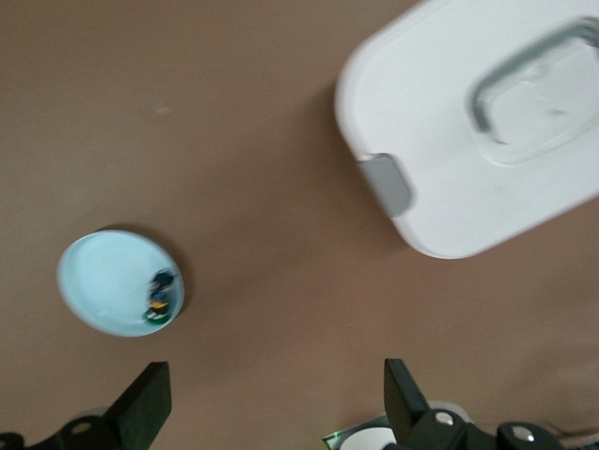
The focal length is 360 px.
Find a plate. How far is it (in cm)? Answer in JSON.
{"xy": [109, 267], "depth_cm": 56.3}
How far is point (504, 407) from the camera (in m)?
0.665
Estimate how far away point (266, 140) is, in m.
0.489
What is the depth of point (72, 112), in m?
0.478
